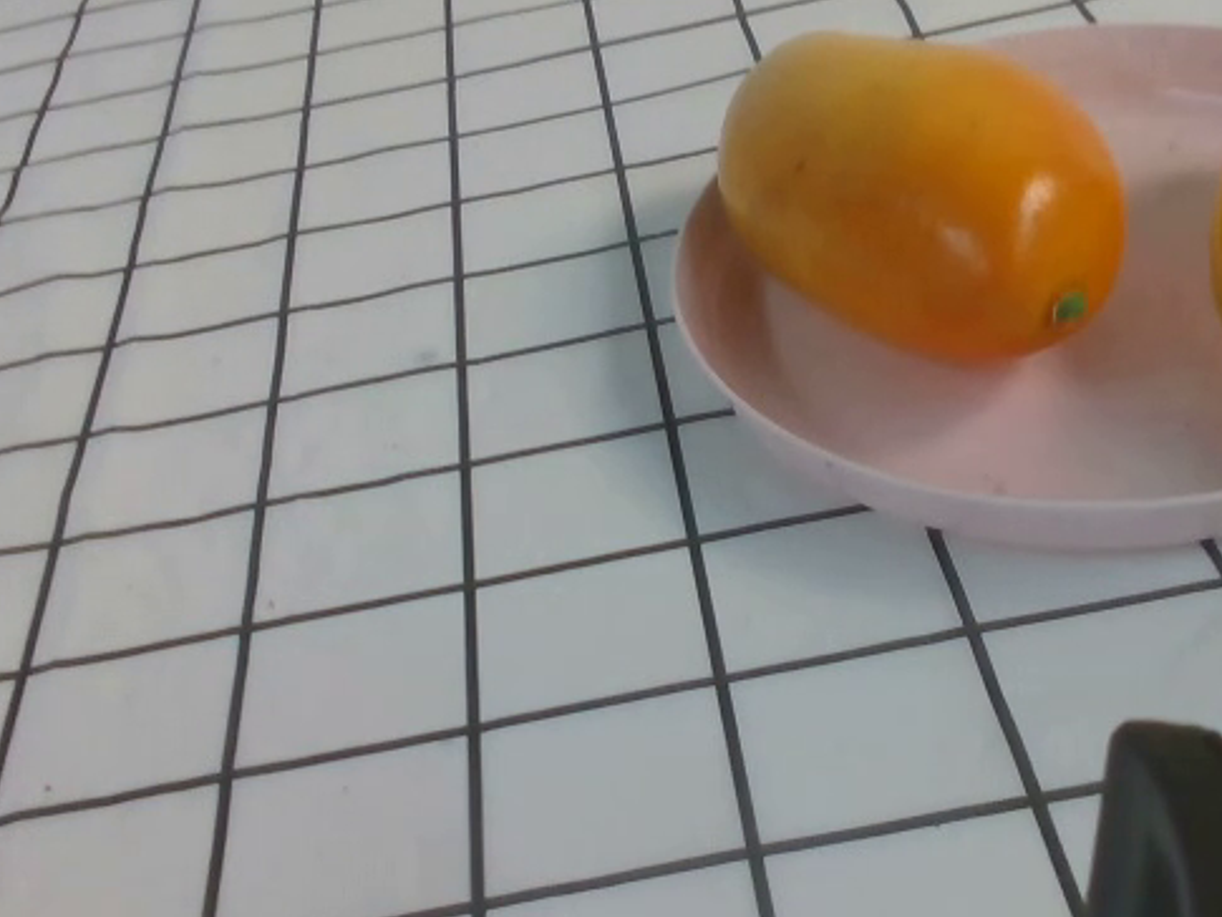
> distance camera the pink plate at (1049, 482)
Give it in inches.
11.8
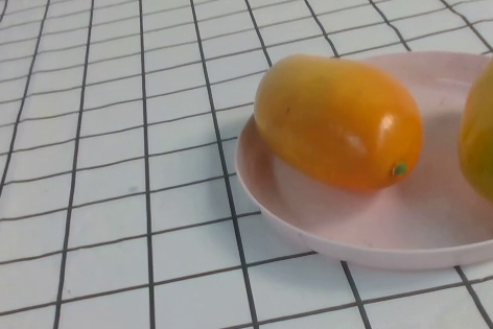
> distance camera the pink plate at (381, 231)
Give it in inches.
12.1
